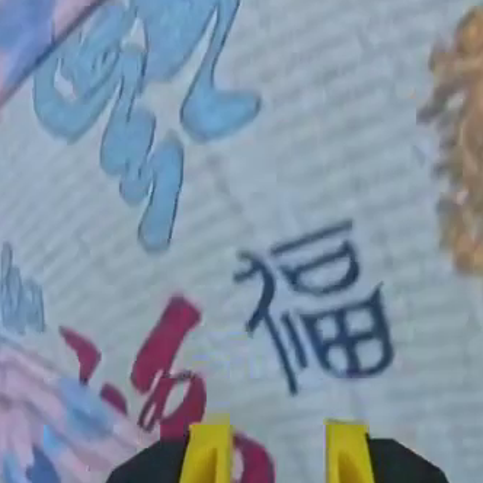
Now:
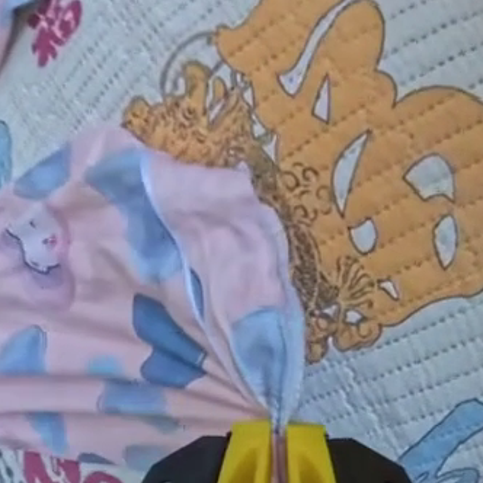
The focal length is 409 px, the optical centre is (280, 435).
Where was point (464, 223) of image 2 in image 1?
out of view
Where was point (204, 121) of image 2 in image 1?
out of view
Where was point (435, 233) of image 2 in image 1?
out of view
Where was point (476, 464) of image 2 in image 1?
out of view
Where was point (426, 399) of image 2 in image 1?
out of view
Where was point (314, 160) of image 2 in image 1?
out of view
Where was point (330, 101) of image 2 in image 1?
out of view
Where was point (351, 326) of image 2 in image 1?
out of view
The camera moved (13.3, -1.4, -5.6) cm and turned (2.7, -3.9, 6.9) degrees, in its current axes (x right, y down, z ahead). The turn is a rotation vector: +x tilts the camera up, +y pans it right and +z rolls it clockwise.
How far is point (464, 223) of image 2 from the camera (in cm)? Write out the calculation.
Match in image 1: out of view, so can't triangulate
Depth by eye: about 13.0 cm
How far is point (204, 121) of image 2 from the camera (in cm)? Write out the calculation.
Match in image 1: out of view, so can't triangulate
Depth by eye: about 14.0 cm
